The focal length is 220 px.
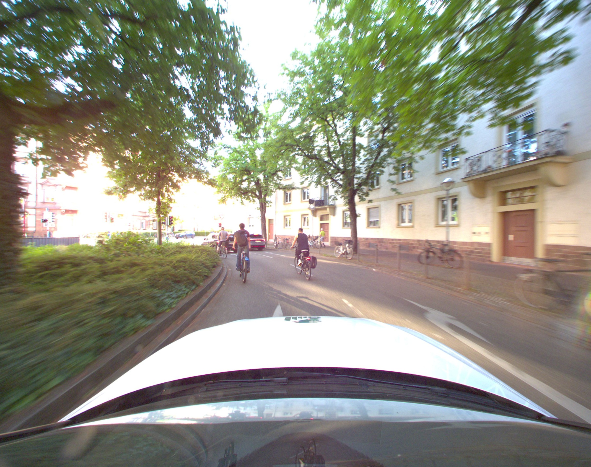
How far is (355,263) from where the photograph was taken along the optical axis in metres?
11.0

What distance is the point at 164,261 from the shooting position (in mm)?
5974

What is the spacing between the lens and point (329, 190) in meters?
22.3

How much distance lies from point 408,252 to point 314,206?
11687 mm

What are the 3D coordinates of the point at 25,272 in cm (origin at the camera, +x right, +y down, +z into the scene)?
(-469, 68, 378)

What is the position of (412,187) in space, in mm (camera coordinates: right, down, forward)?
(7365, -2871, 14442)

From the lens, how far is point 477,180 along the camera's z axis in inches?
400

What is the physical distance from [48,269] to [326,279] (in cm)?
705

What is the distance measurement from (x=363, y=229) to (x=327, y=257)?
6.35 meters

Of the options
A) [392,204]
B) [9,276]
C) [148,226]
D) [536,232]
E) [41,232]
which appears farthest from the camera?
[148,226]

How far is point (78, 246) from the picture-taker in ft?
32.8

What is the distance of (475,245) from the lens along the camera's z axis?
1072cm

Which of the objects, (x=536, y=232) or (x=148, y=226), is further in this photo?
(x=148, y=226)

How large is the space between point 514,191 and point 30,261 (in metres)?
15.9

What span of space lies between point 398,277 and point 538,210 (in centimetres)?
624

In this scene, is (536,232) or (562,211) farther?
(536,232)

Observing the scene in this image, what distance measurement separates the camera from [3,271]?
3.40 meters

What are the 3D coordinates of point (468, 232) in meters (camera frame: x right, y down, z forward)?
(8.46, 0.04, 11.10)

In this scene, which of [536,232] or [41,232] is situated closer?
[536,232]

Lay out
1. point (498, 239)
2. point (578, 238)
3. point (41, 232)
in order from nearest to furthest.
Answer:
point (578, 238), point (498, 239), point (41, 232)

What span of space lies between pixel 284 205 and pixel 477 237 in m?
20.2

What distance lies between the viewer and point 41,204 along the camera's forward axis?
3352 centimetres

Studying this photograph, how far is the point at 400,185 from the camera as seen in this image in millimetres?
15360
